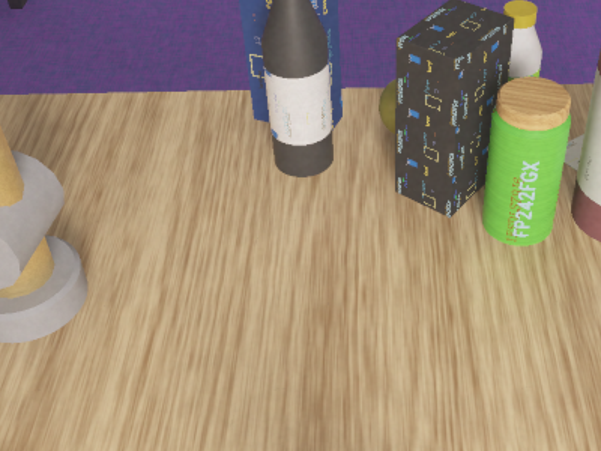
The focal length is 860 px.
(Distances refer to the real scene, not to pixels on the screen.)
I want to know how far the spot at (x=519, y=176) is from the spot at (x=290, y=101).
approx 22.0 cm
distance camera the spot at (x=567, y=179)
Around 81.3 cm.
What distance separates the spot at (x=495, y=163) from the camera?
70.5 cm.
